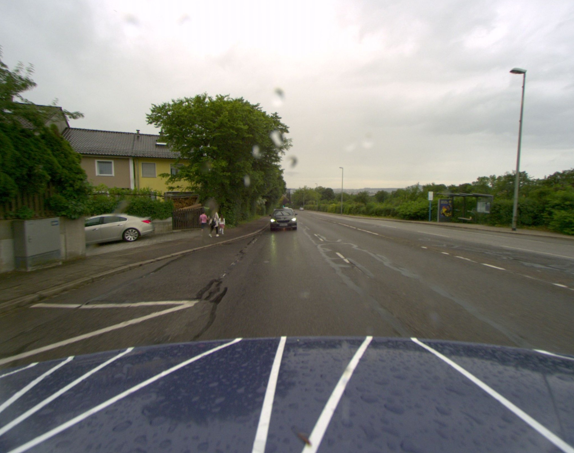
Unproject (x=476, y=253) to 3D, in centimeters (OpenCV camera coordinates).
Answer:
(648, 92, 883)

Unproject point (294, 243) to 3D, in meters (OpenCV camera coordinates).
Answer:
(0.34, 0.79, 11.81)

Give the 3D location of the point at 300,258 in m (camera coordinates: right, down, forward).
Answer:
(0.45, 1.03, 8.54)

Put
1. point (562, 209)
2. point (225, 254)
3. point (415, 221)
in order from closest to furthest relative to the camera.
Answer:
point (225, 254)
point (562, 209)
point (415, 221)

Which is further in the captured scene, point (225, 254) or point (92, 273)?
point (225, 254)

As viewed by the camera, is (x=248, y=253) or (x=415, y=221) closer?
(x=248, y=253)

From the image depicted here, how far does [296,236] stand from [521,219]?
16.9 m

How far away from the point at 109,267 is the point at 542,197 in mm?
24991

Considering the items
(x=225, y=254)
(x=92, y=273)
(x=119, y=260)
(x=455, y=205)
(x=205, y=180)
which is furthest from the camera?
(x=455, y=205)

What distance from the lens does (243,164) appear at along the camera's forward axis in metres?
15.9

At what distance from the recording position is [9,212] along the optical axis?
6.11 meters

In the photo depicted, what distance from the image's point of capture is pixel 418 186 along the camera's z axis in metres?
37.5

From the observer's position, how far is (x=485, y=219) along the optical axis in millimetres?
21926

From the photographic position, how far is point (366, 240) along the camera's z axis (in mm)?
12337

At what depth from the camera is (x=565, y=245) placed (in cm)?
1191

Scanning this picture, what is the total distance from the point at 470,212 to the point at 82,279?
27934mm

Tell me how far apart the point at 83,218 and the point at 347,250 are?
8.75m

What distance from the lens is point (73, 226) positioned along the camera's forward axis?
728 cm

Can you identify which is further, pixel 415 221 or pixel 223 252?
pixel 415 221

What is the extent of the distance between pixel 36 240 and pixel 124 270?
1.99 metres

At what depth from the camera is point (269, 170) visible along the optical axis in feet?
95.9

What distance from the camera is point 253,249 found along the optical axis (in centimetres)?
1049

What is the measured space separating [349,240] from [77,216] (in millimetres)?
10560
